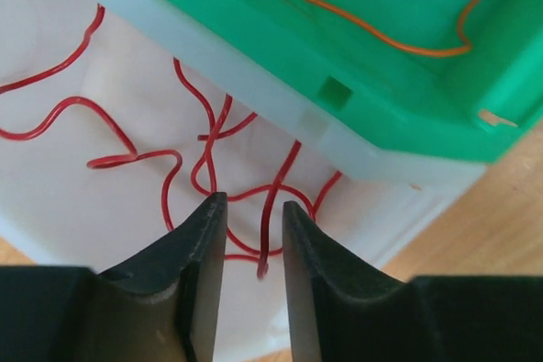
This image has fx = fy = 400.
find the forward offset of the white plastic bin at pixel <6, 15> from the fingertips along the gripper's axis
approximately 4.5 centimeters

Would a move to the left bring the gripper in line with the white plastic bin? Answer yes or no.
yes

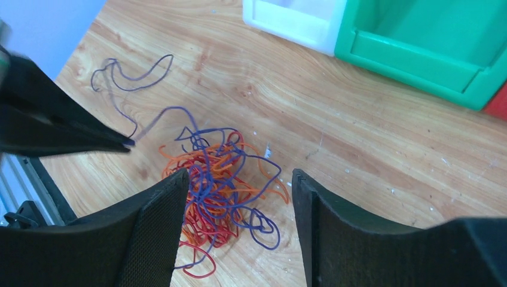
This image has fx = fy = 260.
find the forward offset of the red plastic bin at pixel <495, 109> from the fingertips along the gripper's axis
approximately 5.0 centimeters

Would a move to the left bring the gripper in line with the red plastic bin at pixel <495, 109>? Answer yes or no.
no

